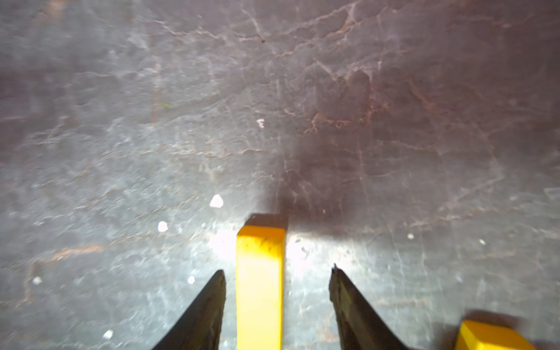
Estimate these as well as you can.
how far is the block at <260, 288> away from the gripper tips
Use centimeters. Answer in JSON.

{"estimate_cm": 3.6}

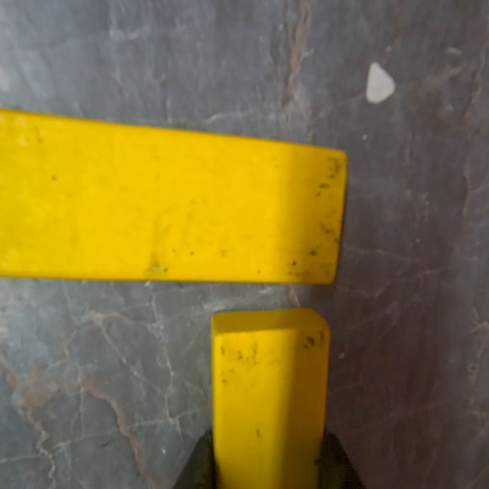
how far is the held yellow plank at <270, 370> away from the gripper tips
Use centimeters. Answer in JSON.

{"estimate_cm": 3.0}

